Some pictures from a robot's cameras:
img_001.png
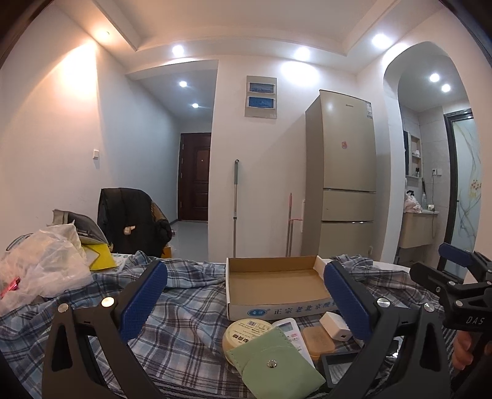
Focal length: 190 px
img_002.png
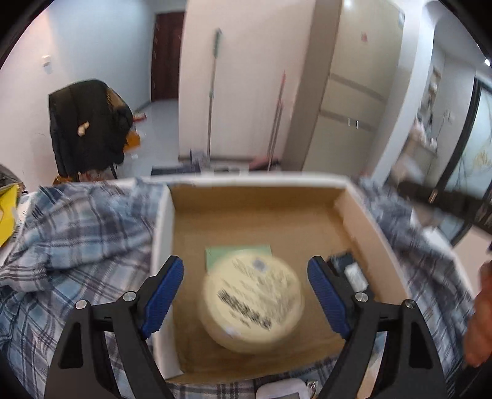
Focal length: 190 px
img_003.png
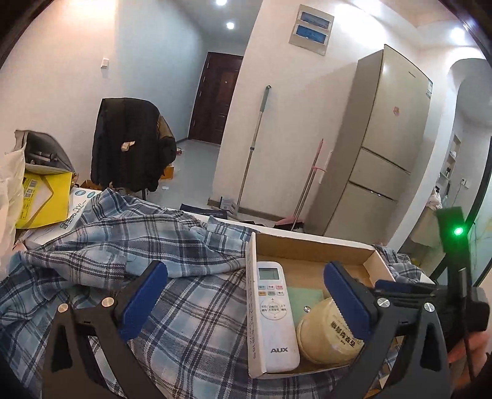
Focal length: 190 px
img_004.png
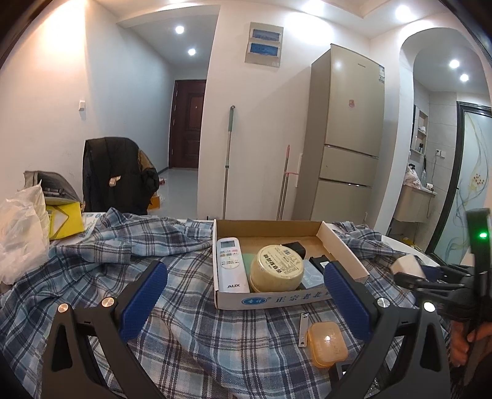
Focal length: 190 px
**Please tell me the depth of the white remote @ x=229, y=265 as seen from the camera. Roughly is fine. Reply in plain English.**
The depth is 0.3 m.

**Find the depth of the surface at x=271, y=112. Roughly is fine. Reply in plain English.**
I'd say 1.5 m.

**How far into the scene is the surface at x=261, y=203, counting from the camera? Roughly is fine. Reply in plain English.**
The depth is 1.8 m.

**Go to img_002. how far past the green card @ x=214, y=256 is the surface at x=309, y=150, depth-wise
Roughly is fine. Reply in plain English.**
The surface at x=309, y=150 sits 1.0 m further back.

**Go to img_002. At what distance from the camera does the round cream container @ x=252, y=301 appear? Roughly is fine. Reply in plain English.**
The camera is 0.1 m from the round cream container @ x=252, y=301.

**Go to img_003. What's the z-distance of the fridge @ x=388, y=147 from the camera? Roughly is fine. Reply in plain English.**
Looks like 1.0 m.

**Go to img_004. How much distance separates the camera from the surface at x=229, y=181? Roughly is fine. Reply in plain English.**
About 1.7 m from the camera.

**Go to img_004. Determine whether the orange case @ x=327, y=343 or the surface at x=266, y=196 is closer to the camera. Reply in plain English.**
Pretty sure it's the orange case @ x=327, y=343.

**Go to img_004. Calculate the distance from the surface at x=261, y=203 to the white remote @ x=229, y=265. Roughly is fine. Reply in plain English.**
The distance is about 1.6 m.

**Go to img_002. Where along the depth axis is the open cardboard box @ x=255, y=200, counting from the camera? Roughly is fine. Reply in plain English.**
Somewhere near 0.2 m.

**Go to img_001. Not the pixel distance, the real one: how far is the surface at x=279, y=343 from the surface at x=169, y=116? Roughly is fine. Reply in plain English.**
Around 4.1 m, point to point.

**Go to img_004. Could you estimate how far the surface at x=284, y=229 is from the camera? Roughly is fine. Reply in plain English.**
It's roughly 0.4 m from the lens.

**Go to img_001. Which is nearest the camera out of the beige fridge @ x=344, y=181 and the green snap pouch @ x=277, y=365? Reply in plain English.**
The green snap pouch is closer to the camera.

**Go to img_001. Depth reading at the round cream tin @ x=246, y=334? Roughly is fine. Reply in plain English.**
That's 0.2 m.

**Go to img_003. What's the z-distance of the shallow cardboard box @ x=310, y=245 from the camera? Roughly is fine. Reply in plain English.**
That's 0.3 m.

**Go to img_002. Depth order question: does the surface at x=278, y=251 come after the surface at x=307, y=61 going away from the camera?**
Nope

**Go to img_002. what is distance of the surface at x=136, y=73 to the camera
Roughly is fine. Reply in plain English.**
Maybe 2.3 m.

